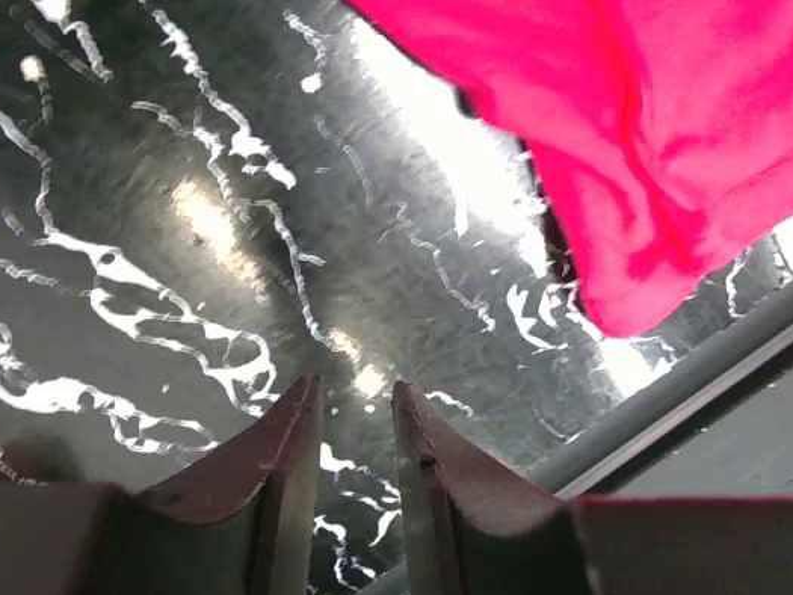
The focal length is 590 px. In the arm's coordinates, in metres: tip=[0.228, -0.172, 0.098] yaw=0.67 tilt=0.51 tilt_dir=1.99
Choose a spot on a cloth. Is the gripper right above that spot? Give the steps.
Cloth: at (669, 85)
Spot straight below the gripper: (328, 285)
Error right in the image ~ 0.117 m
Error up in the image ~ 0.076 m
Image right, in the arm's axes = (cos(yaw), sin(yaw)) = (cos(0.67), sin(0.67)) = (0.784, 0.621)
Image up, in the arm's axes = (-sin(yaw), cos(yaw)) = (-0.621, 0.784)
Move = error right * image right + error up * image up = 0.117 * (0.784, 0.621) + 0.076 * (-0.621, 0.784) = (0.045, 0.132) m
Target = tip + move = (0.228, -0.172) + (0.045, 0.132) = (0.273, -0.040) m
Length of the move = sqrt(0.045**2 + 0.132**2) = 0.139 m
Lined up (within 0.02 m)? 0.139 >= 0.02, so no
